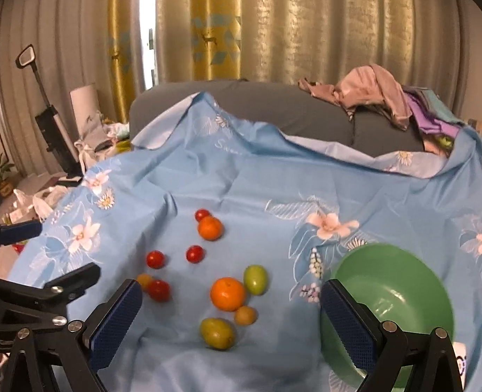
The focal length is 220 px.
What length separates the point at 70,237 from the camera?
0.334m

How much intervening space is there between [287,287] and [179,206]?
0.253m

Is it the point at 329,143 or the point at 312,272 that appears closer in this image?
the point at 312,272

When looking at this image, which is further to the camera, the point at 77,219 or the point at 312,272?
the point at 77,219

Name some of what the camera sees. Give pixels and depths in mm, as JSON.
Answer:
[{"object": "green fruit", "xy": [254, 278], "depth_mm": 271}, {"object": "empty green bowl", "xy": [394, 292], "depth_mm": 250}, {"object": "grey sofa", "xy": [268, 100], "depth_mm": 609}]

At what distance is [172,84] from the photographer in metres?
0.707

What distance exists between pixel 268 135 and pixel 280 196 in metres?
0.221

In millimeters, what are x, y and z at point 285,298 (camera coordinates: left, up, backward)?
(-63, -140, -271)

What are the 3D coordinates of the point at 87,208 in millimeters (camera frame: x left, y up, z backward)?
(344, -19, -396)

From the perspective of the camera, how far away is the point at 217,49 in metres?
0.865

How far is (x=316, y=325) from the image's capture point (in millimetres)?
205

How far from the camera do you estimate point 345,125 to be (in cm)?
58.6

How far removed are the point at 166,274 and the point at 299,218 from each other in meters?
0.246

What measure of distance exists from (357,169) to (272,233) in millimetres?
387

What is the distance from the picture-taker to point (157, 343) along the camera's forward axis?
18.9 cm

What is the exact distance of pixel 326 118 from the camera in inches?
23.24

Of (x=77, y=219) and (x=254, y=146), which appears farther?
(x=254, y=146)

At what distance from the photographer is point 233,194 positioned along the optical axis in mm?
421
